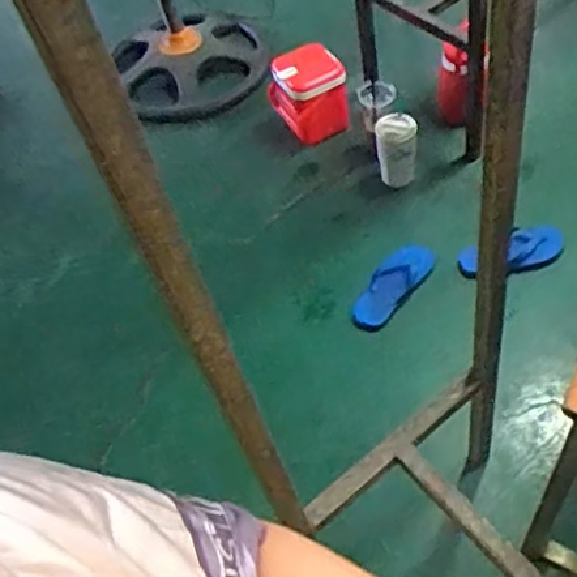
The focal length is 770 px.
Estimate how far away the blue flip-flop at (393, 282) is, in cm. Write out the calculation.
Edges: (426, 247), (355, 325)
Actual size ≈ 23.1 cm
Size in pixels = √((426 − 355)² + (325 − 247)²) = 105 px
Depth = focal length × actual size / size in pixels = 770 × 23.1 / 105 = 169.4 cm
